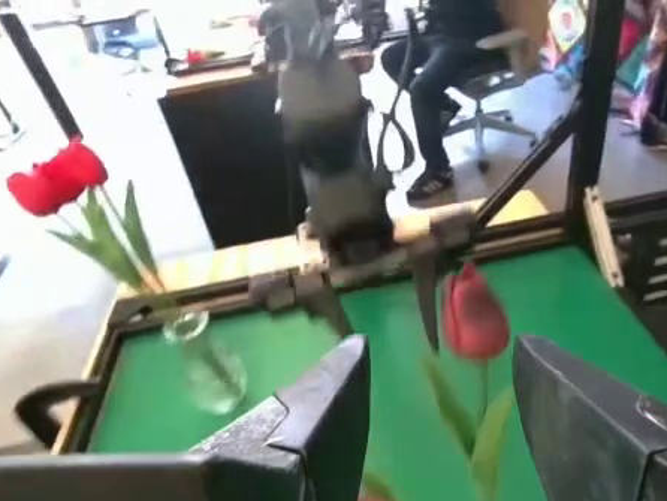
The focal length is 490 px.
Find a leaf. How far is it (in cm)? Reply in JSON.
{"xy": [138, 238], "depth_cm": 50.7}
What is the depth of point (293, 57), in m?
0.356
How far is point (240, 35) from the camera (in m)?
2.159
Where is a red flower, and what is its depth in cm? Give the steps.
Position in the image: (473, 316)
Opposite edges: (444, 335), (497, 299)
Size in pixels = √((497 − 444)² + (335 − 299)²) = 64 px
Actual size ≈ 3.3 cm
Depth = focal length × actual size ÷ size in pixels = 490 × 3.3 ÷ 64 = 25.3 cm
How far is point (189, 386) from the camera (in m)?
0.578
